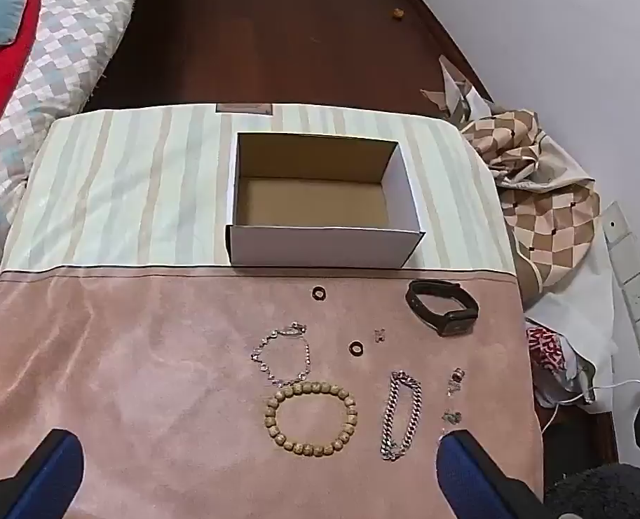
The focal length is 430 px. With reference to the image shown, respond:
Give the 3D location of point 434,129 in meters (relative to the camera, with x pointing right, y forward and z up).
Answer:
(0.163, 0.568, 0.182)

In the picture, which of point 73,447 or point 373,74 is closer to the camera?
point 73,447

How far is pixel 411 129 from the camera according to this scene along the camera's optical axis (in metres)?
0.560

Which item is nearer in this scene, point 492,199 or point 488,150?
point 492,199

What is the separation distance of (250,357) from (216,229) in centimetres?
14.1

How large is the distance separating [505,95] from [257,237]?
116.7 cm

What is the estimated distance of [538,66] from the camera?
3.352ft

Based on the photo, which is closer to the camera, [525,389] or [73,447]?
[73,447]

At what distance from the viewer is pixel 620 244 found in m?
0.795

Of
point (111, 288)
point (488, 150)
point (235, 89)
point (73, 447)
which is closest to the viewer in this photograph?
point (73, 447)

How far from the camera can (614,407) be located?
2.525 feet

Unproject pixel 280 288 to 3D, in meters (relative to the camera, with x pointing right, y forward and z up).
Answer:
(-0.038, 0.411, -0.028)

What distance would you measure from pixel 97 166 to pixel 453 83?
876mm

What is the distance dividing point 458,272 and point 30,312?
0.449 metres

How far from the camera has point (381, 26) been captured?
1574mm

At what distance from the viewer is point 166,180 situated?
455 millimetres

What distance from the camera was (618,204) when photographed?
0.797 m

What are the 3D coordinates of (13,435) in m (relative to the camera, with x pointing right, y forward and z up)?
(-0.268, 0.285, -0.152)

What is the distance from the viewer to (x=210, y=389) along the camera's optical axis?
0.351m

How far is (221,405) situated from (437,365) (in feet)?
0.677

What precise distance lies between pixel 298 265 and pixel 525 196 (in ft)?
2.257

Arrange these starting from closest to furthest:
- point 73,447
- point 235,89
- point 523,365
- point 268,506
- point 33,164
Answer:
1. point 73,447
2. point 268,506
3. point 523,365
4. point 33,164
5. point 235,89

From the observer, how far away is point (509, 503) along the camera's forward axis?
3.00 inches
